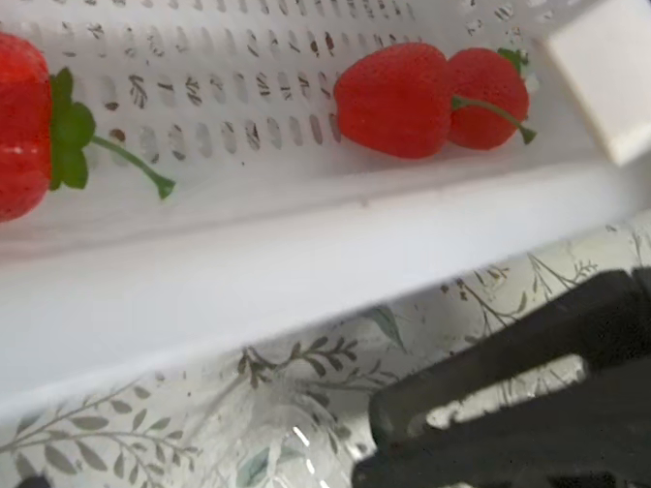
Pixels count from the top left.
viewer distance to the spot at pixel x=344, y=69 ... 26 centimetres
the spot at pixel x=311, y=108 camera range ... 24 centimetres
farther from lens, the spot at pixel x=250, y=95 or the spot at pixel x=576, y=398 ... the spot at pixel x=250, y=95
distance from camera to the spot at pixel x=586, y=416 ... 13 centimetres
